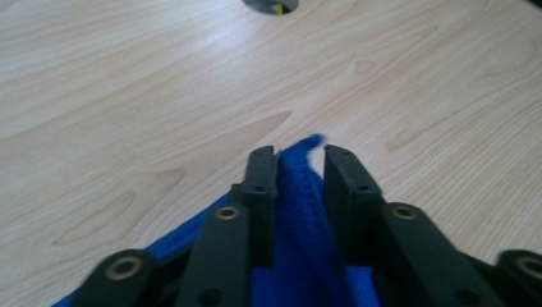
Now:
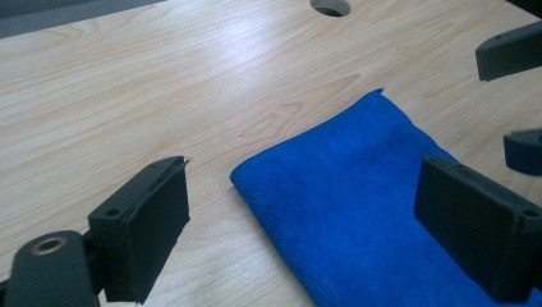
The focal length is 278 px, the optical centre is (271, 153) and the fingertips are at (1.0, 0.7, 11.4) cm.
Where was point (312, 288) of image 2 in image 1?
out of view
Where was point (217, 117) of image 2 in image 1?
[23, 204]
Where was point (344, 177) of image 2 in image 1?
out of view
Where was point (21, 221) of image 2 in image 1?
out of view
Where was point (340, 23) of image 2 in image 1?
[278, 26]
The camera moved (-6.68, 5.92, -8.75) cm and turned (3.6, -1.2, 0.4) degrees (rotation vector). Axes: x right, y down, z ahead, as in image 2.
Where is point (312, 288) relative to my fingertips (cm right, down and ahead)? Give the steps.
Same point in image 1: out of view, so can't triangulate
Estimated depth ≈ 14.5 cm
Right of the camera = (x - centre x) × depth / focal length = (312 - 271) × 14.5 / 278 = 2.1 cm
Down from the camera = (y - centre y) × depth / focal length = (288 - 153) × 14.5 / 278 = 7.0 cm
Offset = (right, down, depth) - fingertips = (2.1, 7.0, 14.5) - (1.0, 0.7, 11.4) = (1.1, 6.3, 3.1) cm
Between the fingers? no
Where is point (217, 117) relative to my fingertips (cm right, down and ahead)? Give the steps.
Same point in image 1: (23, 204)
Lens distortion: small
Without the rotation = (23, 204) rotated by (-3.6, 1.2, -0.4) degrees = (30, 223)
Shift in x = 30 - 217 = -187 px
Pixels from centre = 30 - 271 = -241 px
Depth = (focal length × move right - pixels from centre × move ahead) / shift = (278 × (-6.68) - (-241) × (-8.75)) / (-187) = (-1857.04 - 2108.75) / (-187) = -3965.79 / (-187) = 21.2 cm
Right of the camera = (x - centre x) × depth / focal length = (217 - 271) × 21.2 / 278 = -4.1 cm
Down from the camera = (y - centre y) × depth / focal length = (117 - 153) × 21.2 / 278 = -2.7 cm
Offset = (right, down, depth) - fingertips = (-4.1, -2.7, 21.2) - (1.0, 0.7, 11.4) = (-5.1, -3.4, 9.8) cm
Between the fingers? no
